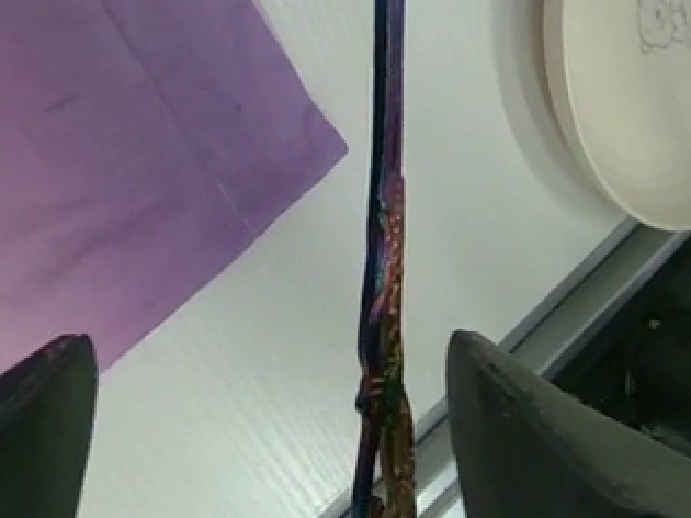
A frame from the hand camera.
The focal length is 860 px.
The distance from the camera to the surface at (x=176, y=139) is 10.7 in.
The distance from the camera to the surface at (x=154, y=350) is 11.2 in.
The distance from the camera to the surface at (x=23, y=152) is 9.5 in.
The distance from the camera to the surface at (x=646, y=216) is 15.9 in.
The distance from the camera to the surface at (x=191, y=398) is 11.7 in.
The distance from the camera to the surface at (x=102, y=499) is 11.1 in.
